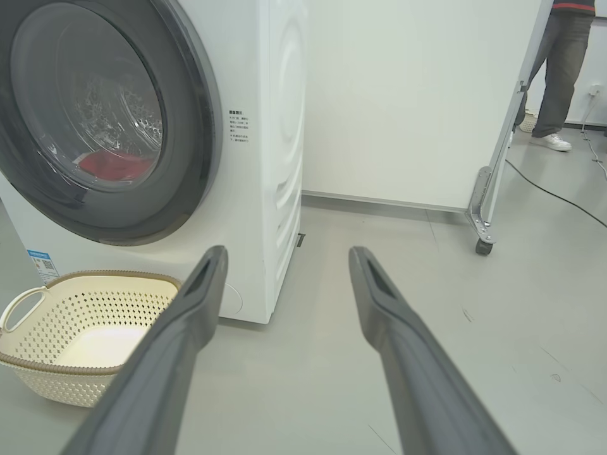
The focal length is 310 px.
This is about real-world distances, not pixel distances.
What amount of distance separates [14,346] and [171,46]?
53.5 cm

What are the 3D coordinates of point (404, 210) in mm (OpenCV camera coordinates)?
(402, -65, 1304)

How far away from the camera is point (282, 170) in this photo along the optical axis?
2.075 ft

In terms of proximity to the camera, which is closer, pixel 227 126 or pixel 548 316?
pixel 227 126

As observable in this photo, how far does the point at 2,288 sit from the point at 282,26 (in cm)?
96.2

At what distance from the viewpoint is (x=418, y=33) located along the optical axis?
35.47 inches

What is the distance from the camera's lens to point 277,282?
721 mm

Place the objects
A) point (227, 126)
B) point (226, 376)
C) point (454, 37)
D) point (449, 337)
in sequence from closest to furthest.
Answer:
point (227, 126) → point (226, 376) → point (449, 337) → point (454, 37)

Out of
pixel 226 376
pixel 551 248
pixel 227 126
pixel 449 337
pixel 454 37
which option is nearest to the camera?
pixel 227 126

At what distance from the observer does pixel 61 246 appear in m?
0.640

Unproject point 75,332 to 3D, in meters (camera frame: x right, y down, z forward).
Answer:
(-0.483, 0.220, 0.601)

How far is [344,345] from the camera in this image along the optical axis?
67.7cm

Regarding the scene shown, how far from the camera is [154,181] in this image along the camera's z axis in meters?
0.511

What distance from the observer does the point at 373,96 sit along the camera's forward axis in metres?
0.996

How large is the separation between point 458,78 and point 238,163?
0.770m

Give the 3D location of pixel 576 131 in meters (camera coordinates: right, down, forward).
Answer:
(2.250, -0.793, 2.754)

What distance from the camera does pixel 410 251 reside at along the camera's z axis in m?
1.037

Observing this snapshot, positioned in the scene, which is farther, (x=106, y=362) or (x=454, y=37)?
(x=454, y=37)

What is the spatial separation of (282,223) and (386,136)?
0.541 m

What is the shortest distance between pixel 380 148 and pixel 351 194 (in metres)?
0.187

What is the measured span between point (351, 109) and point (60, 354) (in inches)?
39.33

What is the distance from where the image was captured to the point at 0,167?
0.527m
